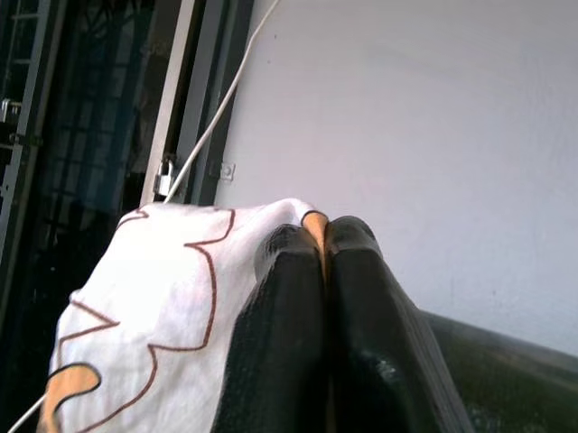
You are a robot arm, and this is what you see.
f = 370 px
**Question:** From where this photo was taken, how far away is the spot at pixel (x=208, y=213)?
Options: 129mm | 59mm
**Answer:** 129mm

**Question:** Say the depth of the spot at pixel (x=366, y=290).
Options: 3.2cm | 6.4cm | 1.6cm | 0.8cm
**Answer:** 6.4cm

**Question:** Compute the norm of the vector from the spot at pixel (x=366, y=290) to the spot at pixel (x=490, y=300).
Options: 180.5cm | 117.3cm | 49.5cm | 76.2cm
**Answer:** 49.5cm

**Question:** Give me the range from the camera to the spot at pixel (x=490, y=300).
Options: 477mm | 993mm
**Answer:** 477mm

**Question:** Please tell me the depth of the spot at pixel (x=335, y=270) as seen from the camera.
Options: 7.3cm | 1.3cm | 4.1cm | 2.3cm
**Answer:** 7.3cm

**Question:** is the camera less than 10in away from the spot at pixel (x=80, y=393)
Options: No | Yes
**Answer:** Yes

